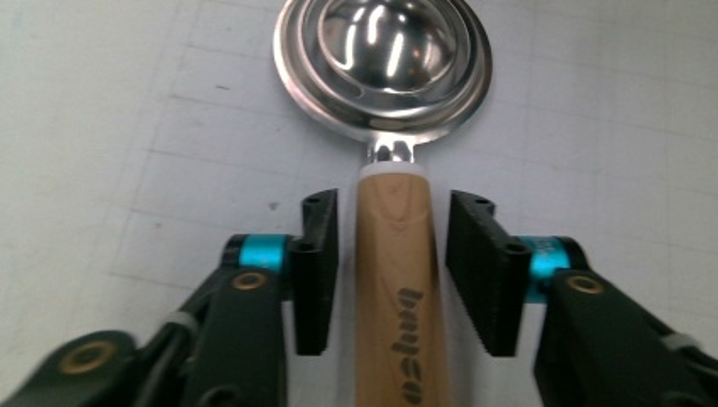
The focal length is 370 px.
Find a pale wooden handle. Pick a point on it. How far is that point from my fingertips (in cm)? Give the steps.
Where the fingertips would meet: pixel (390, 227), depth: about 11.4 cm
Pale wooden handle: pixel (402, 379), depth: about 7.4 cm
Ahead = object depth - fingertip depth = 7.4 - 11.4 = -4.0 cm
Right of the fingertips: about -0.1 cm
Down from the fingertips: about 2.8 cm
Distance = sqrt(ahead^2 + right^2 + down^2) = sqrt((-4.0)^2 + (-0.1)^2 + 2.8^2) = 4.9 cm
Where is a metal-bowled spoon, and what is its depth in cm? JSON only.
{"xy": [381, 61], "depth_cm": 10.5}
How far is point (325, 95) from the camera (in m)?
0.101
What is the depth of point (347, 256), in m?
0.098
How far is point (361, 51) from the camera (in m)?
0.106
